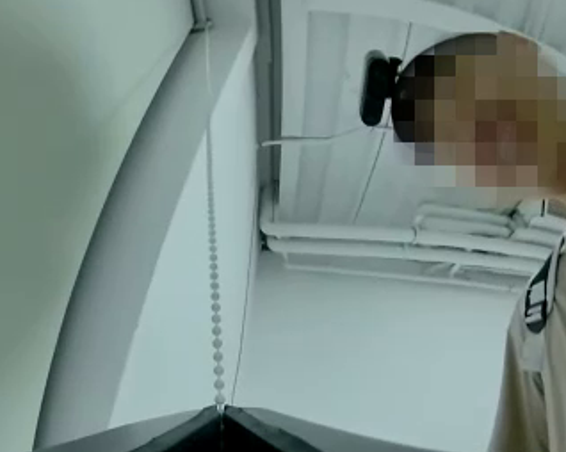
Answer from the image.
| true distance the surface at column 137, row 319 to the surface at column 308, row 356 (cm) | 167.2 |
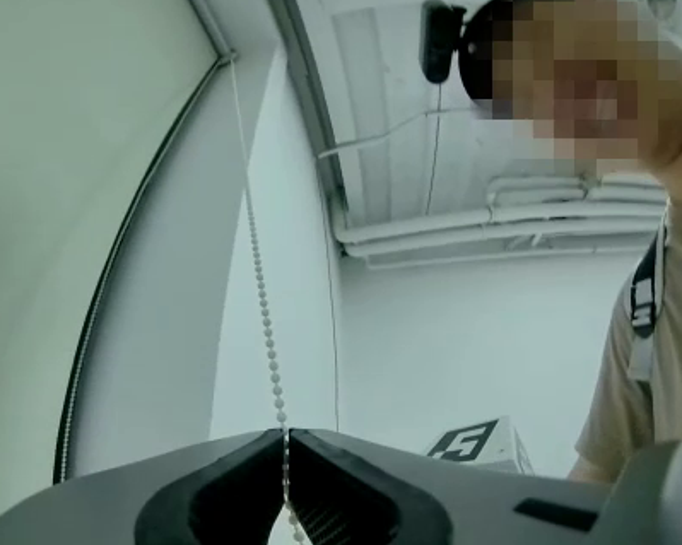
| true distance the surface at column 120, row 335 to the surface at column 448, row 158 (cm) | 193.9 |
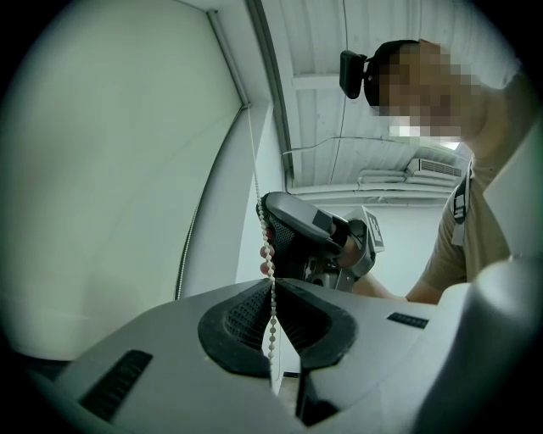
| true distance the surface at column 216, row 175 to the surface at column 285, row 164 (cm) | 152.1 |
